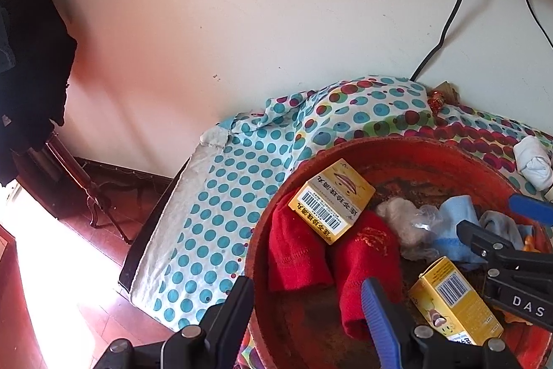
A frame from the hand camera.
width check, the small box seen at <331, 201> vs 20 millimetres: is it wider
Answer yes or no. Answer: Yes
